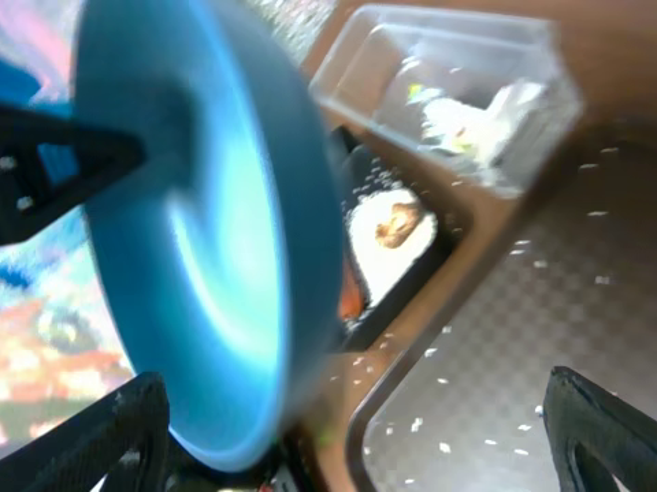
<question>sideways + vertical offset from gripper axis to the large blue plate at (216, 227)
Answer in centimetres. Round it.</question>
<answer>left: 8 centimetres / down: 2 centimetres</answer>
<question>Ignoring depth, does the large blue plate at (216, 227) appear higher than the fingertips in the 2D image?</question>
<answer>yes</answer>
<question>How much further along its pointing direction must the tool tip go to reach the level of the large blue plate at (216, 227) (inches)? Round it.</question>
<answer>approximately 6 inches</answer>
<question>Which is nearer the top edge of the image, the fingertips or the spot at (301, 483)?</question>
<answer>the fingertips</answer>
